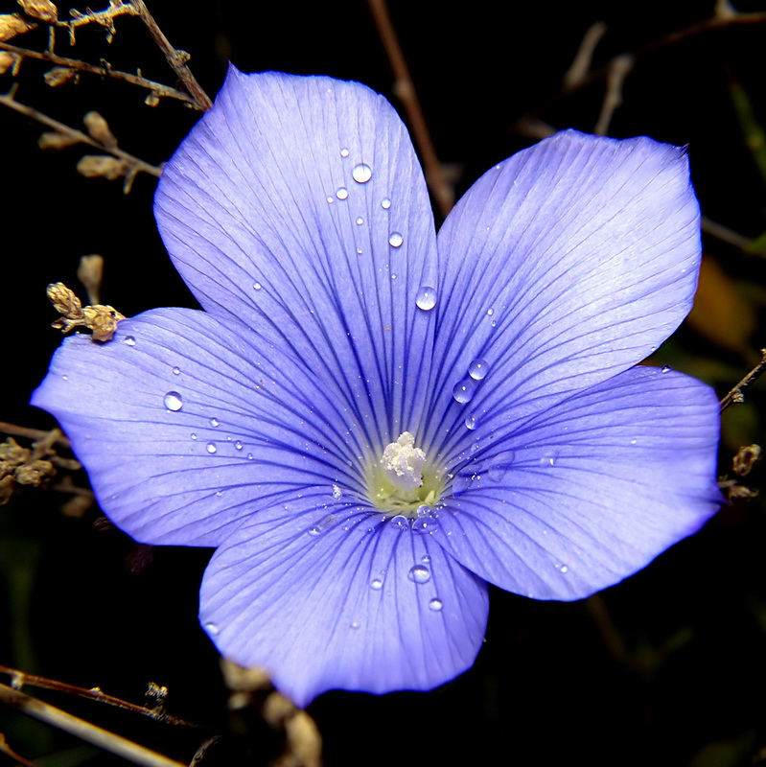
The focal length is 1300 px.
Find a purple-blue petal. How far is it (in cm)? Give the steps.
Position in the image: (311, 234)
Edge pixels: (227, 79), (414, 421)
Span in the image = √((414 − 227)² + (421 − 79)²) = 390 px
True span ≈ 1.9 cm
Depth = focal length × true span ÷ span in the image = 1300 × 1.9 ÷ 390 = 6.3 cm
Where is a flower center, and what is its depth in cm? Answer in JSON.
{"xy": [404, 478], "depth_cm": 6.6}
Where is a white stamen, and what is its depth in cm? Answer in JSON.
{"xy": [404, 462], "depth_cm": 6.6}
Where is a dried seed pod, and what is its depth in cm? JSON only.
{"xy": [102, 167], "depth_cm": 6.8}
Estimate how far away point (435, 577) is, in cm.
5.7
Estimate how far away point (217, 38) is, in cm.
8.0
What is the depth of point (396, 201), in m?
0.06
